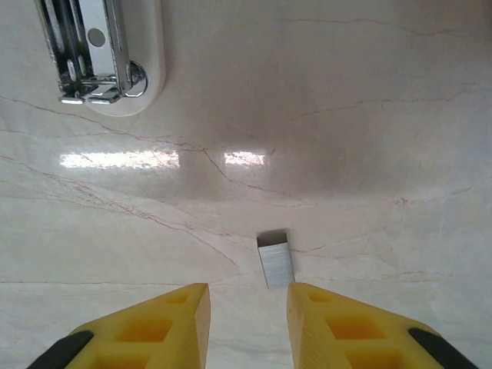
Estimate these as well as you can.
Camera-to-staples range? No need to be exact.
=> About 13 centimetres from the camera.
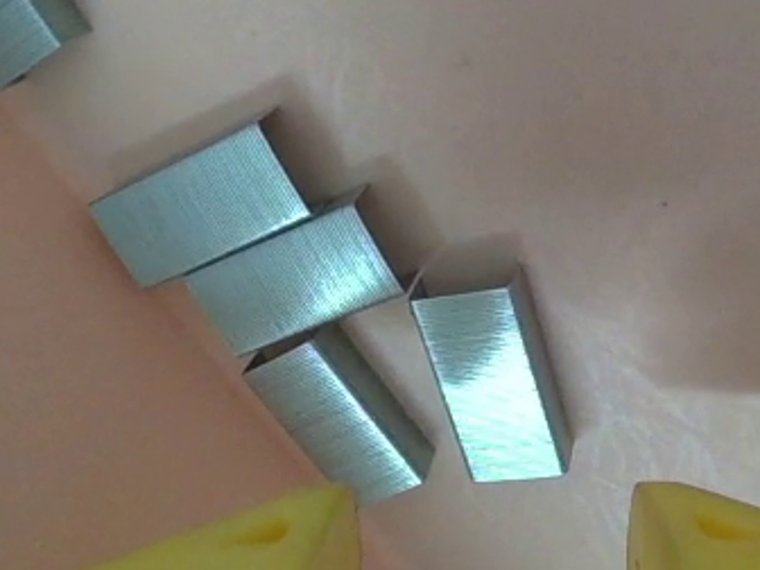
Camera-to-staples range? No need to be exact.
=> About 11 centimetres from the camera.
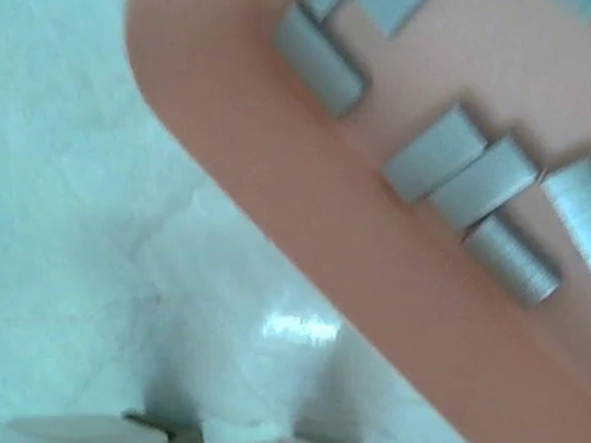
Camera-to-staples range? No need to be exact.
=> About 17 centimetres from the camera.
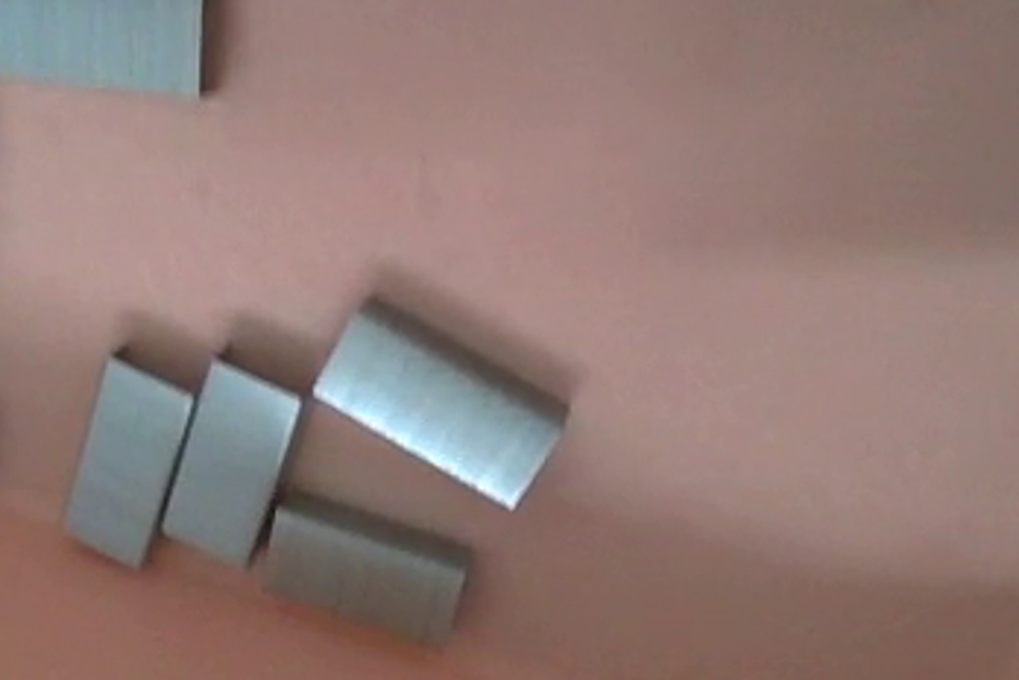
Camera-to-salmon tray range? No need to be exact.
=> About 12 centimetres from the camera.
